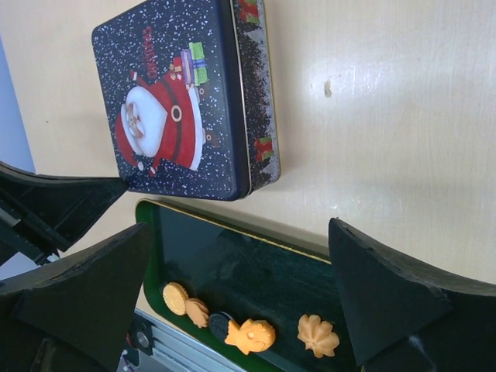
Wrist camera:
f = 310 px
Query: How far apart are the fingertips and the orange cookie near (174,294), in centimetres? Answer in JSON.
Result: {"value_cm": 31.3}
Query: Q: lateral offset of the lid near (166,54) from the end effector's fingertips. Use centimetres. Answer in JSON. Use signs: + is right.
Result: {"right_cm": -6.2}
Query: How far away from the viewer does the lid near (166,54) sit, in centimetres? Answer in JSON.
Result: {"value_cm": 24.7}
